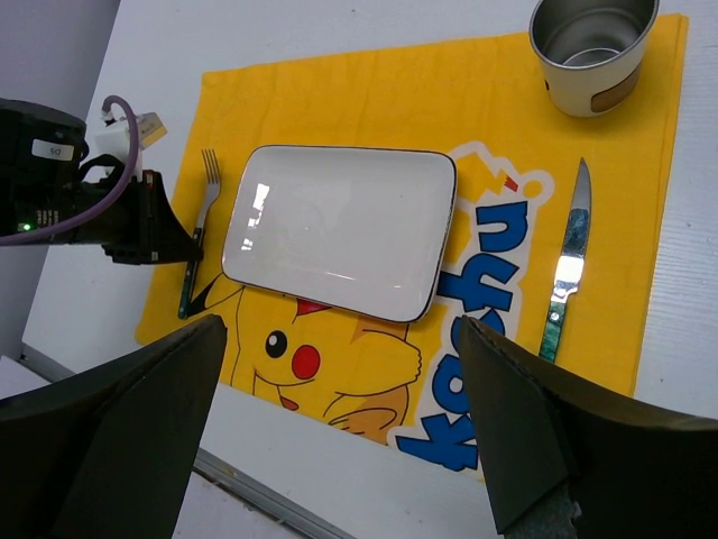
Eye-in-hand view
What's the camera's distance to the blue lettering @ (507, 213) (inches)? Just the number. 15
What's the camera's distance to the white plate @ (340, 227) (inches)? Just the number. 17
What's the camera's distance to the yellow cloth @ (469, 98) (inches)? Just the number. 16
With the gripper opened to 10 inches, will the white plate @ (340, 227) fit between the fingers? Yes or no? yes
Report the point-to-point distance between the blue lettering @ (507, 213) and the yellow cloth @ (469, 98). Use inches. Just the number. 5
